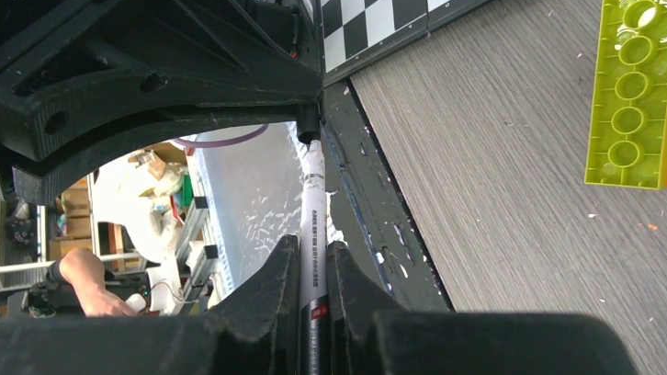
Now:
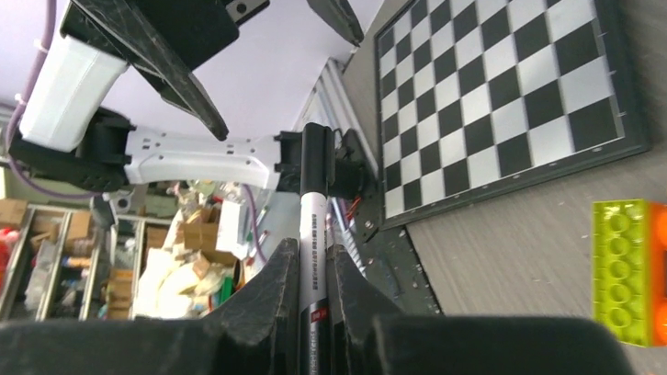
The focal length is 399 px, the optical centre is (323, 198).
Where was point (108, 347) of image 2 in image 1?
on the gripper
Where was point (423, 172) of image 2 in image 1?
[368, 1]
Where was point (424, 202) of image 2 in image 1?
[370, 43]
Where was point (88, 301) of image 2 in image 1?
[44, 213]
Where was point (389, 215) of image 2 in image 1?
[329, 68]
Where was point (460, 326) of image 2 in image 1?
on the gripper
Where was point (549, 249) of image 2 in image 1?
[529, 81]
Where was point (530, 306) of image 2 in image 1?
[500, 159]
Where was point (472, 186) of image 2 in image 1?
[430, 7]
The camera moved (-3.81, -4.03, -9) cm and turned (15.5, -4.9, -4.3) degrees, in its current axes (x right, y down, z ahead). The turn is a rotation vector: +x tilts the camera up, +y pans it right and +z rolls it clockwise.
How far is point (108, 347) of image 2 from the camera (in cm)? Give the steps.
Same point in image 1: it moves with the camera, so can't triangulate
Estimated depth ≈ 3.3 cm
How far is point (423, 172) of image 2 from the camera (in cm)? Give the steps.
Same point in image 1: (368, 1)
Lens distortion: small
With the camera's turn undone = (368, 1) rotated by (-15.5, 4.9, 4.3) degrees = (407, 125)
Parallax in y = 125 - 172 = -47 px
Pixels from centre = 125 - 198 = -73 px
Depth = (focal length * move down - pixels from centre * move ahead) / parallax = (399 * (-4.03) - (-73) * (-9)) / (-47) = (-1607.97 - 657) / (-47) = -2264.97 / (-47) = 48.2 cm
